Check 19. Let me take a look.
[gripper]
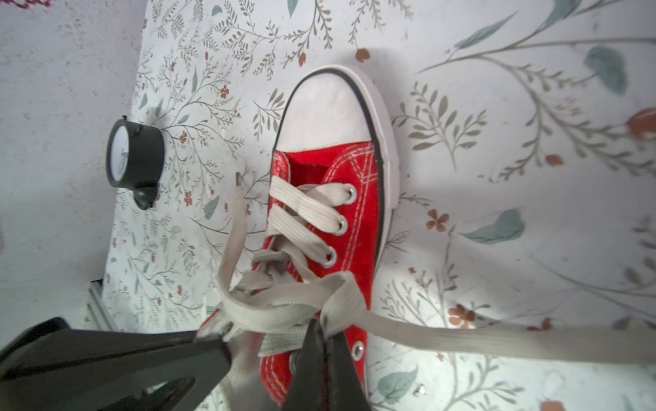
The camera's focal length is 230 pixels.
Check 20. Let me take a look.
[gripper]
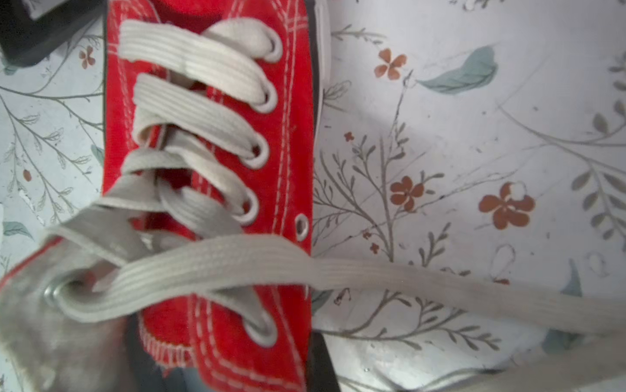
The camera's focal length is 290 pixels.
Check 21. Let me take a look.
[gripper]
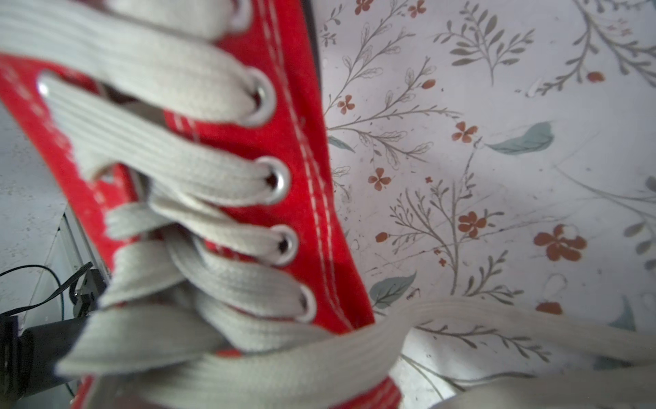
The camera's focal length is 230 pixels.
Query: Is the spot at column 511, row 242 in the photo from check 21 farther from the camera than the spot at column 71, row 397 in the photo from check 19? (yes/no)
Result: Yes.
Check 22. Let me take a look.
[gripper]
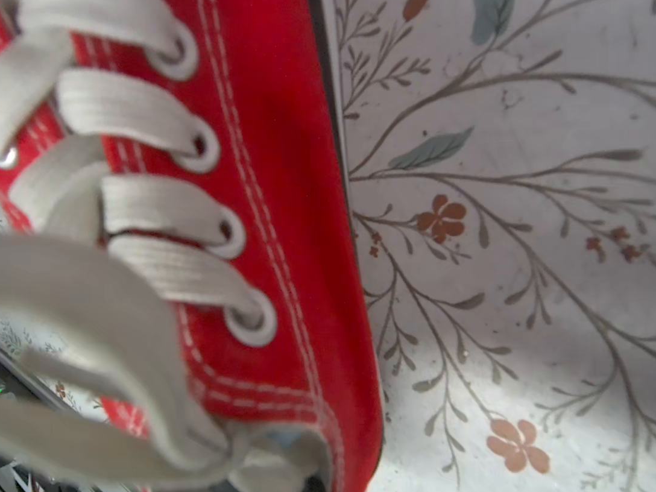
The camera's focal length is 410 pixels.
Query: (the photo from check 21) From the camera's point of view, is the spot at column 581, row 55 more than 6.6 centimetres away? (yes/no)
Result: Yes.
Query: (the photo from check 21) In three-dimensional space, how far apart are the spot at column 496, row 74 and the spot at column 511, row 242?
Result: 9 centimetres.
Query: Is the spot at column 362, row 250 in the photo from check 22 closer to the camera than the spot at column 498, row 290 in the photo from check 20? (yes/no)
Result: No.
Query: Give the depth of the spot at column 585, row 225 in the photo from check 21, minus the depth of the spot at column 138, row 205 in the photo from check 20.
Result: 3 centimetres.
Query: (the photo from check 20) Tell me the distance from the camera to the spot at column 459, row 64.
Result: 11 centimetres.
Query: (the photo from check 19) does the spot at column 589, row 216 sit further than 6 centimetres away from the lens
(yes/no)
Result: Yes.
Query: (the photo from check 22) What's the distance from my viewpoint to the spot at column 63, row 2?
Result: 6 centimetres.
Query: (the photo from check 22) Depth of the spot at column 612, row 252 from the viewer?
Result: 12 centimetres.
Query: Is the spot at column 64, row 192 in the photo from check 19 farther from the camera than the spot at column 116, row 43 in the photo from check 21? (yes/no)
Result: Yes.
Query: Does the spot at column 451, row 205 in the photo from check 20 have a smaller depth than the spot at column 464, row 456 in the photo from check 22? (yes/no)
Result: Yes.
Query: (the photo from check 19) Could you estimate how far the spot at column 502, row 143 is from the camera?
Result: 12 centimetres.
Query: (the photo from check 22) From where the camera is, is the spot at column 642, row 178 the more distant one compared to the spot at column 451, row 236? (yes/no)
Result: No.
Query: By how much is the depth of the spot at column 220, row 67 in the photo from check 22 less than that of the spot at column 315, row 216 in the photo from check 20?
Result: 6 centimetres.
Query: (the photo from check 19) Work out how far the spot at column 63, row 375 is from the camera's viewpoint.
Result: 8 centimetres.
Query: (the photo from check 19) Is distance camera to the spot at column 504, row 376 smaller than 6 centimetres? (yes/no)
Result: No.
